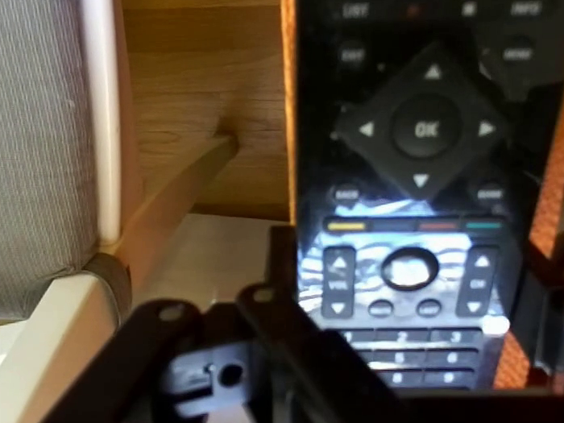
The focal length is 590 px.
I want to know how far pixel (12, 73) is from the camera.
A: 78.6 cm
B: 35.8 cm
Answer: B
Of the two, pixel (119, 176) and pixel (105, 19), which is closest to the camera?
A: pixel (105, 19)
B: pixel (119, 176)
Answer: A
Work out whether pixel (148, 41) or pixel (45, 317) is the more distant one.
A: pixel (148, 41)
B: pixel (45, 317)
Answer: A
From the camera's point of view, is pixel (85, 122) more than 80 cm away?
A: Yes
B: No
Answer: B
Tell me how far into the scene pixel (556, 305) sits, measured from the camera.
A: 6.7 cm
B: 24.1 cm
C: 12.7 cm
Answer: C
